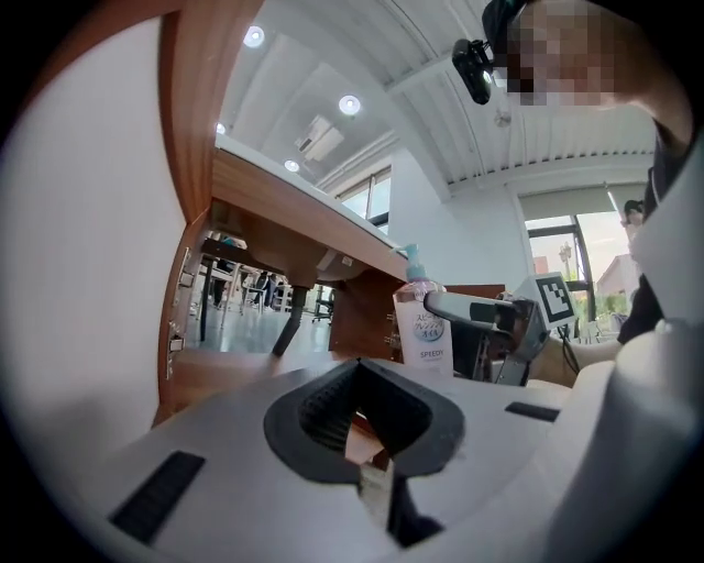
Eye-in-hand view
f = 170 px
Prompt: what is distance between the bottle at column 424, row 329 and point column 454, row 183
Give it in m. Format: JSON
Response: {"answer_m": 3.2}

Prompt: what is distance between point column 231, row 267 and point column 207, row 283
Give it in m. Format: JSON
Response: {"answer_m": 1.8}

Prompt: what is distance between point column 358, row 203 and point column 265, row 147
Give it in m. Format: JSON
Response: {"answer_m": 4.2}

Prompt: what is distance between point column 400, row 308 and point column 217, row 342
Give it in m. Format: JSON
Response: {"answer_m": 1.0}

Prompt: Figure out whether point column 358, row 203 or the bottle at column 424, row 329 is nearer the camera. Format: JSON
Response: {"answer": "bottle at column 424, row 329"}

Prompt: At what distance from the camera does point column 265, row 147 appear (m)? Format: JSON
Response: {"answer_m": 4.7}

